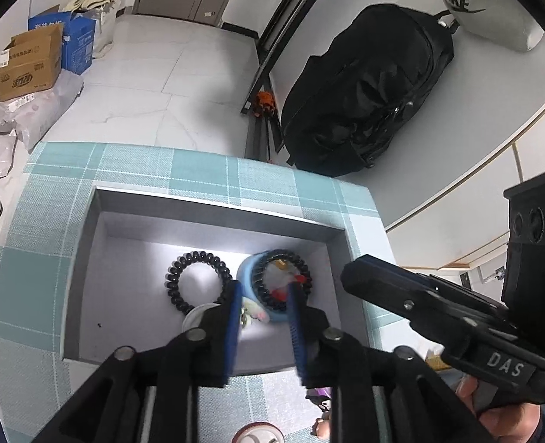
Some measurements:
If you measured from the camera, how much farther would the surface at [317, 157] be than the surface at [301, 360]?
Answer: About 41.4 centimeters.
Depth estimate for the surface at [231, 303], please.
Answer: About 9.5 centimeters.
Give me the range from the camera to the surface at [419, 218].
Answer: About 44.1 centimeters.
The surface at [301, 360] from the surface at [318, 362], distance?
Answer: About 0.6 centimeters.
Along the viewing direction, how far away is the surface at [110, 238]?
Answer: About 15.1 centimeters.
How far does the camera sit from the surface at [68, 309]?
Answer: About 7.4 centimeters.
Checking: how far is the surface at [318, 362] from my camera right now?
Answer: About 6.8 centimeters.
Tell me the distance between the surface at [419, 218] and the surface at [110, 238].
Answer: About 52.5 centimeters.
